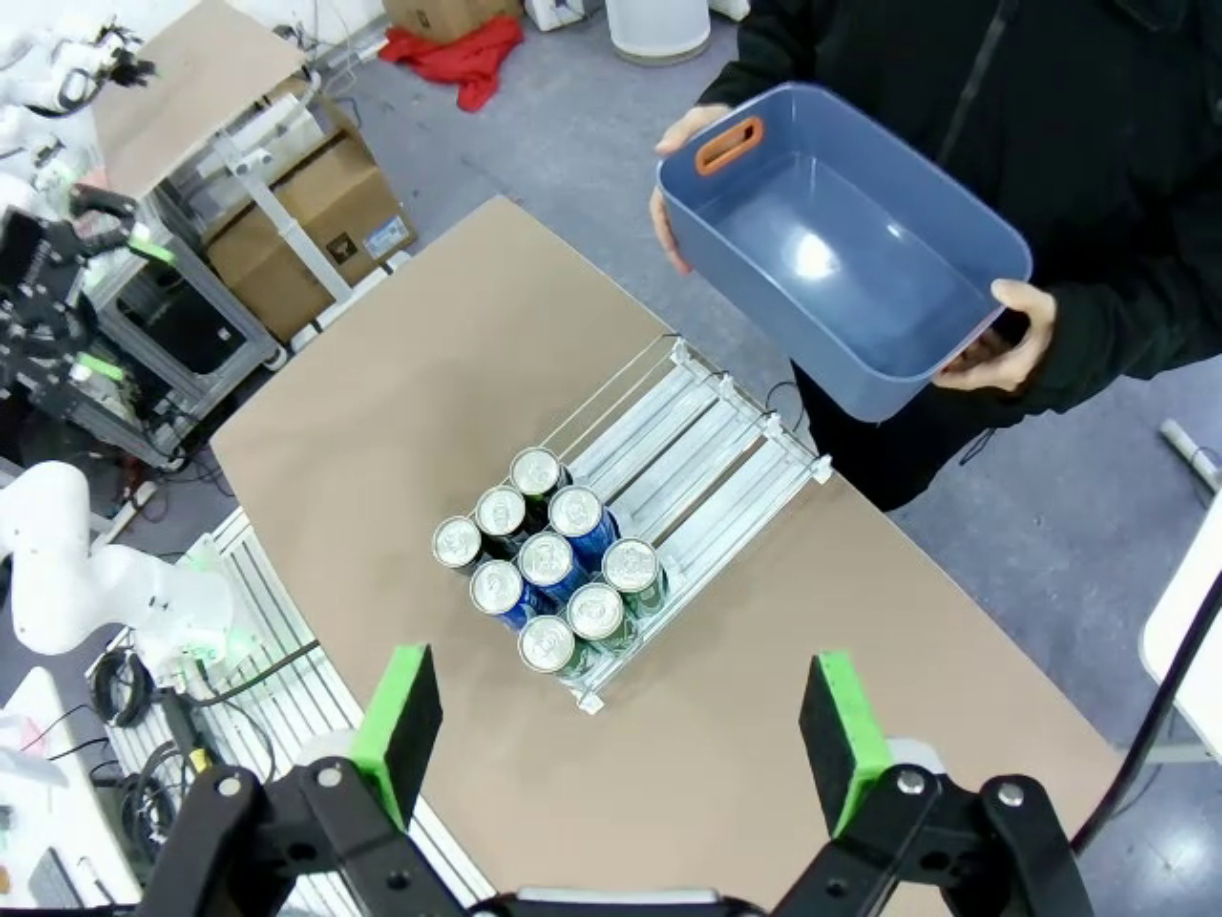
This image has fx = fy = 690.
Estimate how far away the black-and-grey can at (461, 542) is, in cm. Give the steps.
True size: about 5.1 cm
Opposite edges: (441, 563), (476, 528)
Size in the image = sqrt((476 - 441)^2 + (563 - 528)^2) = 49 px
Depth = focal length * true size / size in the image = 690 * 5.1 / 49 = 71.8 cm
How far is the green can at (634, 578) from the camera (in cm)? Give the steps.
True size: about 4.5 cm
Opposite edges: (619, 589), (660, 560)
Size in the image = sqrt((660 - 619)^2 + (589 - 560)^2) = 50 px
Depth = focal length * true size / size in the image = 690 * 4.5 / 50 = 62.1 cm
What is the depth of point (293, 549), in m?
0.842
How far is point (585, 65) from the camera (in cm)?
238.7
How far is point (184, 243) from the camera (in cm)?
151.6
